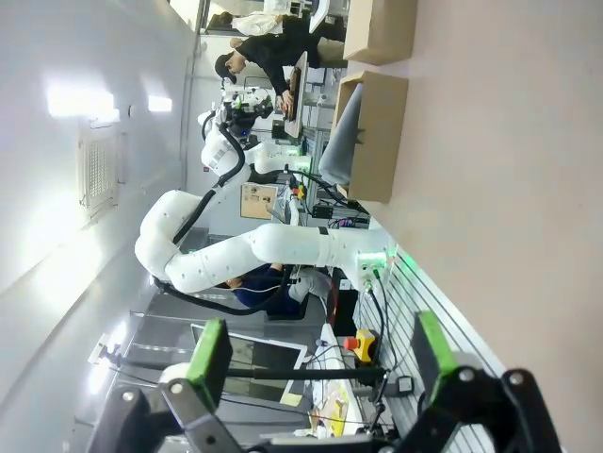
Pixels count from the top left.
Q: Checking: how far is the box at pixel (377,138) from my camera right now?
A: The box at pixel (377,138) sits about 23 in away.
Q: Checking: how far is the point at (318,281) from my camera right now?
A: The point at (318,281) sits about 115 in away.
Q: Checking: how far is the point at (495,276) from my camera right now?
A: The point at (495,276) sits about 13 in away.
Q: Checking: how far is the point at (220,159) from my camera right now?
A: The point at (220,159) sits about 41 in away.
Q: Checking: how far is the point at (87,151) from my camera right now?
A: The point at (87,151) sits about 94 in away.
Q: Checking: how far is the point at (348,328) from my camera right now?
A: The point at (348,328) sits about 95 in away.
